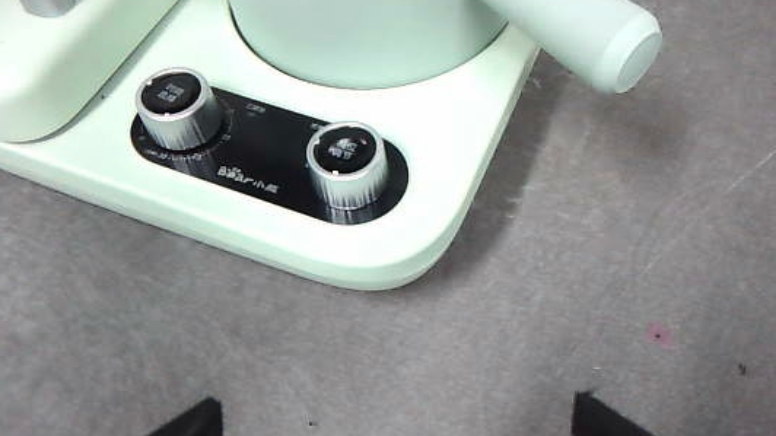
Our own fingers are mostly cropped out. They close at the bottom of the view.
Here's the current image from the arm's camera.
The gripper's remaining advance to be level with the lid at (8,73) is 0.197 m.
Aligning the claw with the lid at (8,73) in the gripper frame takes 0.170 m to the left and 0.044 m up.
